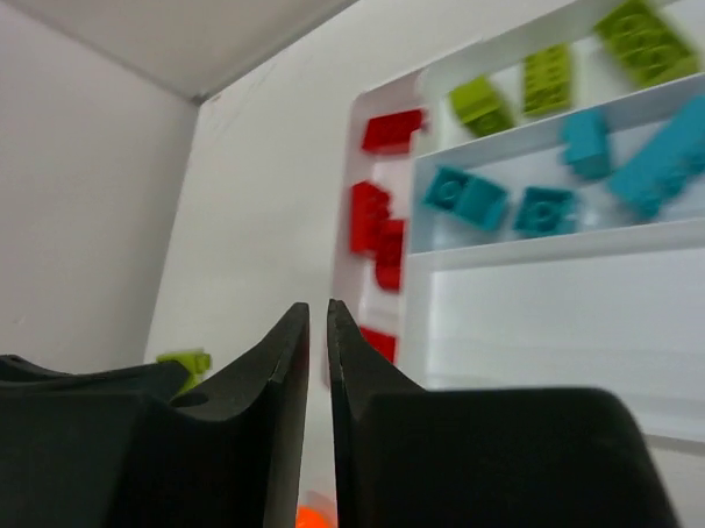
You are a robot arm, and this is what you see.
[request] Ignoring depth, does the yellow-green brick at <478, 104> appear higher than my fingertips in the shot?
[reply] Yes.
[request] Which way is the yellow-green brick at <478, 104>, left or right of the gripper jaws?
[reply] Pretty sure it's right.
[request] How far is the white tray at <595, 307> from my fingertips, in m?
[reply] The gap is 0.200 metres.
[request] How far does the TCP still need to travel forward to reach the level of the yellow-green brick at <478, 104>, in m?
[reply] Something like 0.204 metres.
